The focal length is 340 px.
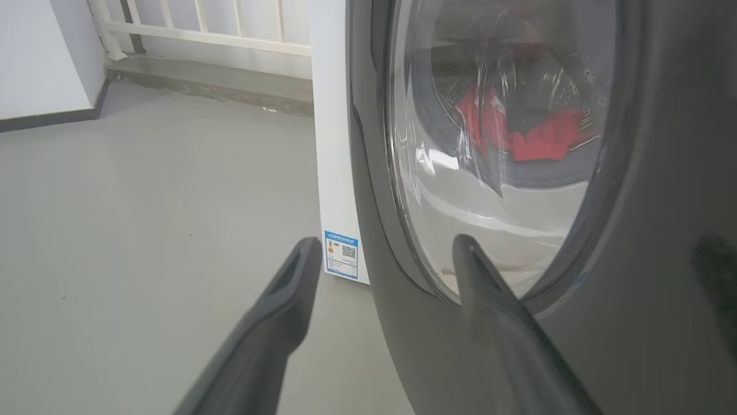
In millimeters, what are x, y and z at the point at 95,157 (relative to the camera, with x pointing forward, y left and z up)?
(1088, 872, 161)

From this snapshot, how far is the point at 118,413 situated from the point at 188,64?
131.5 cm

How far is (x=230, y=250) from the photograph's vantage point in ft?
2.577

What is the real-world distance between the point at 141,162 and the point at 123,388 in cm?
75.2

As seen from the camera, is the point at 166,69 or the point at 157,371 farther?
the point at 166,69

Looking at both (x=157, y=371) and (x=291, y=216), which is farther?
(x=291, y=216)

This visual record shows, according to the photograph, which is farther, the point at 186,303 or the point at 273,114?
the point at 273,114

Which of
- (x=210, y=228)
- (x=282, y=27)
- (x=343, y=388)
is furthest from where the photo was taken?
(x=282, y=27)

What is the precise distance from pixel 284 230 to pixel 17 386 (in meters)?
0.516

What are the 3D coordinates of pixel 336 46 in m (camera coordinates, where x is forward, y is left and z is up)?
(0.421, 0.040, 0.206)

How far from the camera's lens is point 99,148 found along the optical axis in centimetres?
112.9

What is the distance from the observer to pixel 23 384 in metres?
0.541

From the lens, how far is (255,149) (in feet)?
3.670

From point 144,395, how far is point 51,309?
304mm

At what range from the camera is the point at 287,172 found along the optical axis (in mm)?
1017

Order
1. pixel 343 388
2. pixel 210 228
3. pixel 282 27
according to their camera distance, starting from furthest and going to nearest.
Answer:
pixel 282 27
pixel 210 228
pixel 343 388

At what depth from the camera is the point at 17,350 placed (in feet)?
1.924

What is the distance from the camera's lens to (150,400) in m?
0.528

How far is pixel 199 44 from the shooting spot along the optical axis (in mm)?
1336

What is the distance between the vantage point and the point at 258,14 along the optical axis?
1.156m

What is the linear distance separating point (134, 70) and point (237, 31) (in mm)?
510

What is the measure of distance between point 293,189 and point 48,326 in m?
0.566

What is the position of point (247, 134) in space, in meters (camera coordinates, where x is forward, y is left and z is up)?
(1.184, 0.419, 0.255)
